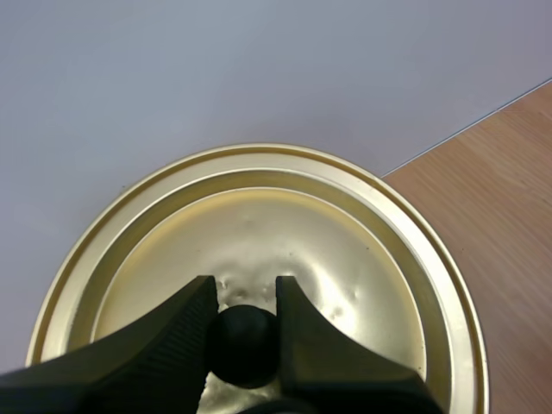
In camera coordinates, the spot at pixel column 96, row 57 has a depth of 0.489m.
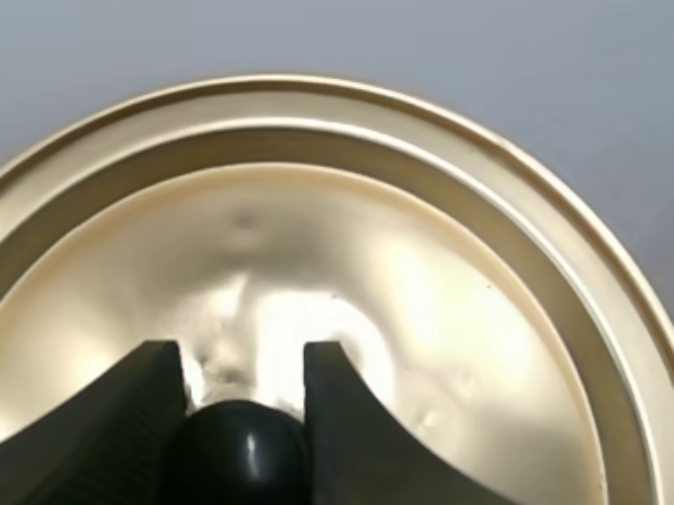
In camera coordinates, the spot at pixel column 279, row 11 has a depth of 0.234m.
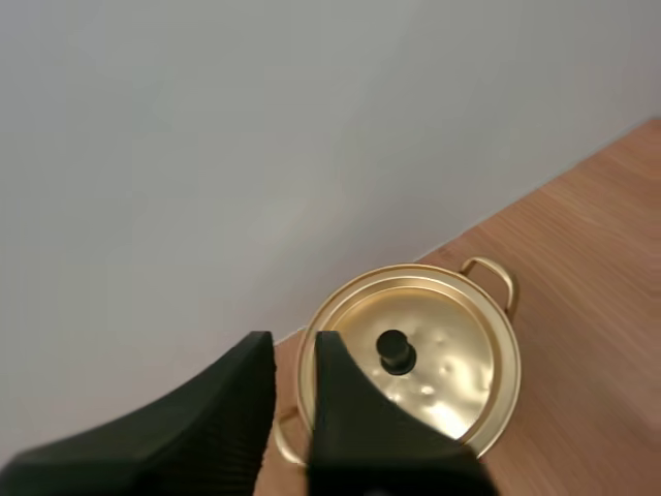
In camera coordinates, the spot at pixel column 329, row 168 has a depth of 0.322m.
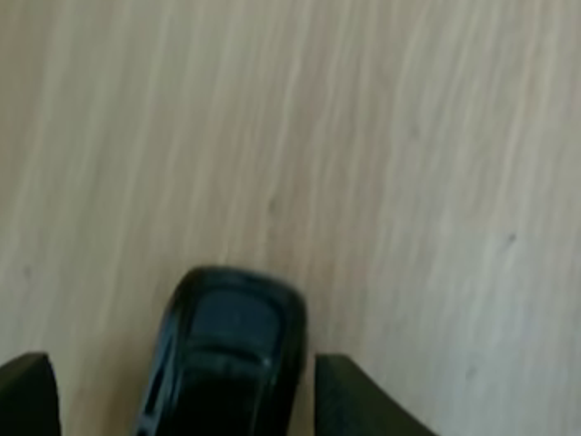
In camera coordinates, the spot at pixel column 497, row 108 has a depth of 0.148m.
